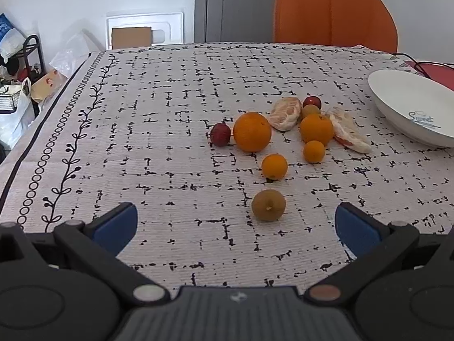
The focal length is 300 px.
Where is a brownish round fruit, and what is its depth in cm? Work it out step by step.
Pixel: (268, 204)
Endpoints: (251, 205), (285, 205)
Span in the image = 285 - 251 = 34 px
Actual span: about 2.8 cm
Depth = focal length * actual span / span in the image = 300 * 2.8 / 34 = 24.7 cm
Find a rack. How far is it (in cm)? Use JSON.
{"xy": [33, 43], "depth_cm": 150.4}
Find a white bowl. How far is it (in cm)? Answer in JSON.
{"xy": [432, 114], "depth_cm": 41.3}
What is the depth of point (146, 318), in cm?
4.9
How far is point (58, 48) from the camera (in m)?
1.597
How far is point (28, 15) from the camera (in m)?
1.422
